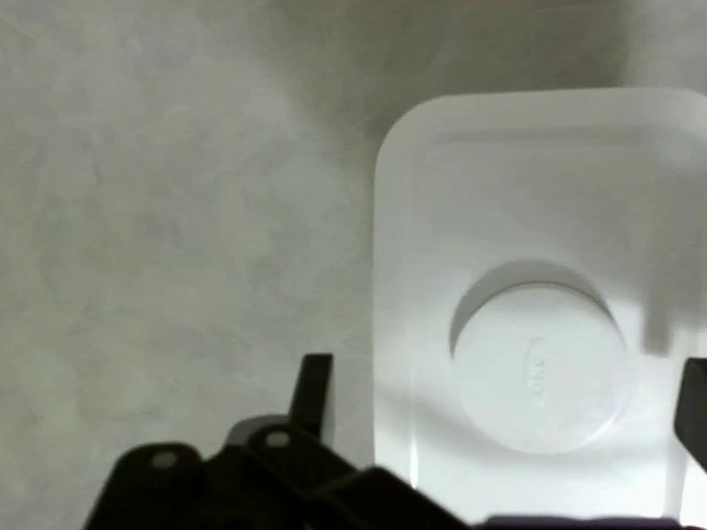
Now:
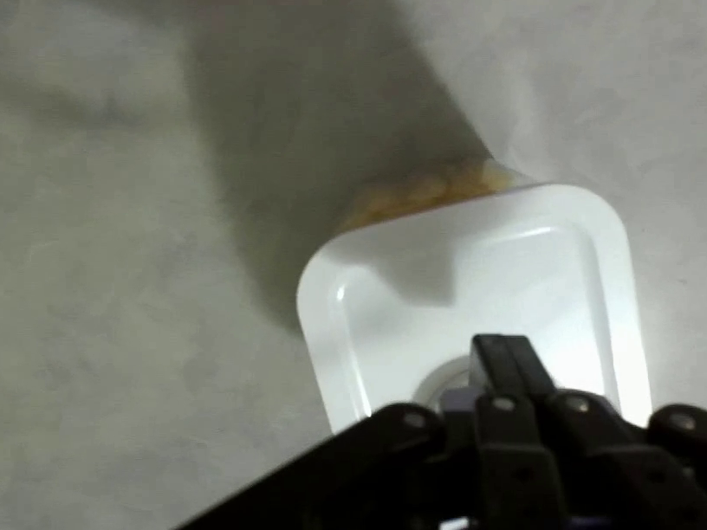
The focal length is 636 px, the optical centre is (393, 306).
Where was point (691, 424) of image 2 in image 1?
on the gripper
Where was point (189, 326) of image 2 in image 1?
[274, 221]
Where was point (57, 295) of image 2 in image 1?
[176, 156]
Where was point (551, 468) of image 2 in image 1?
on the gripper
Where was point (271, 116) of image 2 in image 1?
[415, 41]
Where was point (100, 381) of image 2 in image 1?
[182, 248]
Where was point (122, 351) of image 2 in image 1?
[210, 226]
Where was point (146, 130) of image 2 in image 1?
[302, 26]
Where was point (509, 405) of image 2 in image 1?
on the gripper
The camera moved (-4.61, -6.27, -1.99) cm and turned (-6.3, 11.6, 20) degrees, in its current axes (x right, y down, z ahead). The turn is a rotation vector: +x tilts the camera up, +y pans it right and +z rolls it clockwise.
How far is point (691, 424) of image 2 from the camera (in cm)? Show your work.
In image 1: it moves with the camera, so can't triangulate
Estimated depth: about 11.8 cm
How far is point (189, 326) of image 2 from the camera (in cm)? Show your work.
In image 1: (274, 221)
Lens distortion: small
Corrected for the turn = (274, 221) rotated by (6.3, -11.6, -20) degrees = (95, 215)
Disparity in y = 215 - 326 = -111 px
Pixels from centre = 215 - 306 = -91 px
Depth = (focal length * move down - pixels from centre * move ahead) / disparity = (636 * (-6.27) - (-91) * (-1.99)) / (-111) = (-3987.72 - 181.09) / (-111) = -4168.81 / (-111) = 37.6 cm
